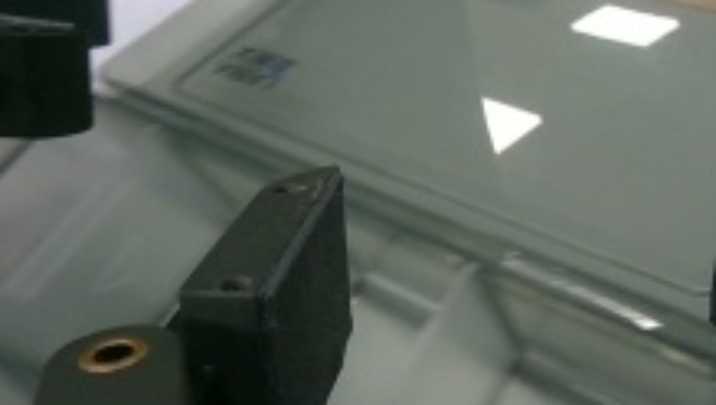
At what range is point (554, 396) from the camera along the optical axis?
0.484ft

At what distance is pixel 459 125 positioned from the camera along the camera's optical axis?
0.669 feet

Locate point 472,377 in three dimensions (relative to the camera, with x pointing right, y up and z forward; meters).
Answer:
(0.023, -0.036, 0.141)

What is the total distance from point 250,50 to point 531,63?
0.324 feet

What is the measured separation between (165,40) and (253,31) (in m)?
0.04

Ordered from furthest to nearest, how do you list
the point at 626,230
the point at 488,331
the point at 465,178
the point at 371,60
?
the point at 371,60 > the point at 465,178 > the point at 626,230 > the point at 488,331

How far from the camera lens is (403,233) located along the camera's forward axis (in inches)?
7.39

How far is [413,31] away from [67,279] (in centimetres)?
12.6

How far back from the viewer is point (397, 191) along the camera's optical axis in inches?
7.75

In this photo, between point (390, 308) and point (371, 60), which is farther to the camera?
point (371, 60)

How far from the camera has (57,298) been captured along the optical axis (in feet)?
0.59

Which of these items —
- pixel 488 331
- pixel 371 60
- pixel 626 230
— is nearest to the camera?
pixel 488 331

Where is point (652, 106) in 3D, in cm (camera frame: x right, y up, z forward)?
(7.8, 2.6, 18.1)

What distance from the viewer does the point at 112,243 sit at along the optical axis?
18.8 cm

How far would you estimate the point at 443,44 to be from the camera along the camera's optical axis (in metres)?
0.23

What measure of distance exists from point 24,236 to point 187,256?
5.0cm

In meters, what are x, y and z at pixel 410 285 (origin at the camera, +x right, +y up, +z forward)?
(0.014, -0.021, 0.179)

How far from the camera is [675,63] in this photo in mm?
186

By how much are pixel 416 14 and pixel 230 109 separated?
6.9cm

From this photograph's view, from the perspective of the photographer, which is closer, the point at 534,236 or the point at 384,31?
the point at 534,236

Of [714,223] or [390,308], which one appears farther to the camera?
[390,308]

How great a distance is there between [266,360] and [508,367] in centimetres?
9.3

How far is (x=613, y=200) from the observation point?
0.553ft
